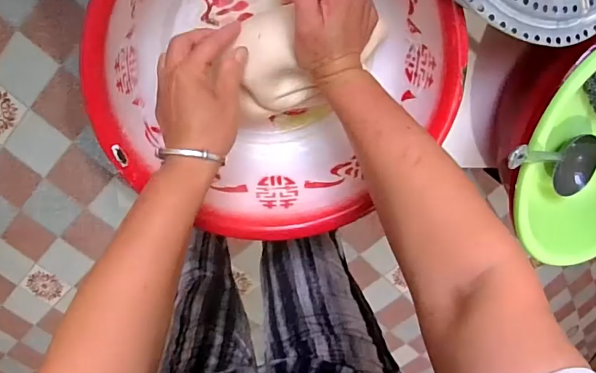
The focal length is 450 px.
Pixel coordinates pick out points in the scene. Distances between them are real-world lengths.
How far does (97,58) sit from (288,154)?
252 mm

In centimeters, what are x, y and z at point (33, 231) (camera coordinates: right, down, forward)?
(-74.0, 12.8, 109.8)

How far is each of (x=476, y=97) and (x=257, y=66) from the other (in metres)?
0.32

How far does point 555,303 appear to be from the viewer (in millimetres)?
1810

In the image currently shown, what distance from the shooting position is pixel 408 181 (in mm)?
338

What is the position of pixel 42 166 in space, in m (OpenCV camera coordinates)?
(-0.644, -0.053, 1.004)

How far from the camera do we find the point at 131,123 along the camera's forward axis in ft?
1.36

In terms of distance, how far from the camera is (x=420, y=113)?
1.531ft

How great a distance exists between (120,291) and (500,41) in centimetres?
52.5

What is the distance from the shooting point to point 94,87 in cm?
35.6

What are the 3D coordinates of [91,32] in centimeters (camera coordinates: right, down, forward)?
(-17.0, -13.1, 33.2)

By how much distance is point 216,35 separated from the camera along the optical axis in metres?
0.39

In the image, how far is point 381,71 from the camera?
1.615 feet

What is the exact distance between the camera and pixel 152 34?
1.407 feet

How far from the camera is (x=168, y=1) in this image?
0.41 metres
